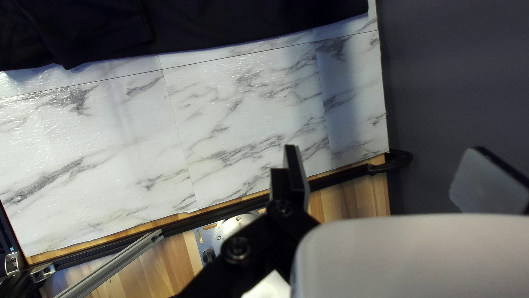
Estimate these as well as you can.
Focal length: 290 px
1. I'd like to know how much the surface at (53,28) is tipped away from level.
19 degrees
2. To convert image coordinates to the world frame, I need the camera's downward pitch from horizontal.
69 degrees
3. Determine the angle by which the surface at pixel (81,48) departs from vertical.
62 degrees
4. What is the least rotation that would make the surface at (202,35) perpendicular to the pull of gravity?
4 degrees
